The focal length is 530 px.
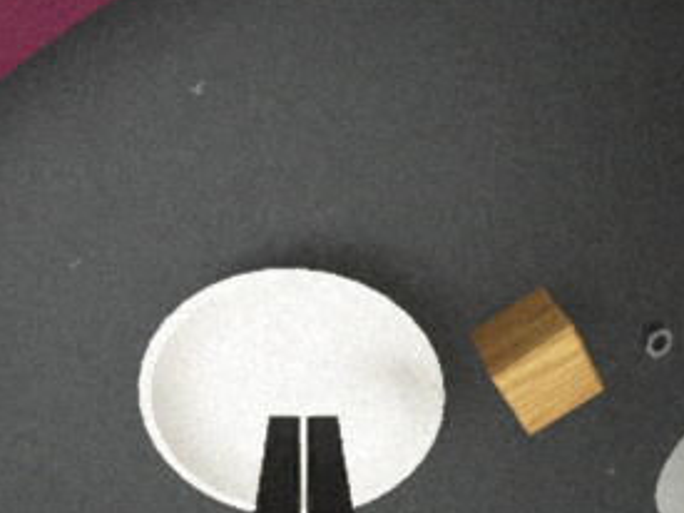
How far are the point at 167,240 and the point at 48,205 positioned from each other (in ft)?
0.116

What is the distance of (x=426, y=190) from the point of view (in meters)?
0.133

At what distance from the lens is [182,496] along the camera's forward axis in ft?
0.550

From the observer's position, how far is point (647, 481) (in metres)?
0.177

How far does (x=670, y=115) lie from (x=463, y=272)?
0.250ft

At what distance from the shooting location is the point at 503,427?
162mm

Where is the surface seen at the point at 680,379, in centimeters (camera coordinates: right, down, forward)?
(12.1, 3.6, 15.9)

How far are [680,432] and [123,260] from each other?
20.3 cm

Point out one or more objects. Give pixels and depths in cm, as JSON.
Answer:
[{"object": "bowl", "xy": [289, 369], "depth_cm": 14.6}, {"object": "block", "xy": [538, 359], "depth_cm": 12.4}, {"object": "nut", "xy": [660, 342], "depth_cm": 15.0}]

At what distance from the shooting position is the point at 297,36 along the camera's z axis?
0.118 m

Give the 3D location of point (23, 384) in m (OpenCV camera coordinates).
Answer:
(-0.104, 0.038, 0.148)

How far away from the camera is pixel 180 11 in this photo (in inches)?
4.48

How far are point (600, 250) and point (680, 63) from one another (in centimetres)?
6.0

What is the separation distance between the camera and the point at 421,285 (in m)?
0.143

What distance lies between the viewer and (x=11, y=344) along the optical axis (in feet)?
0.466
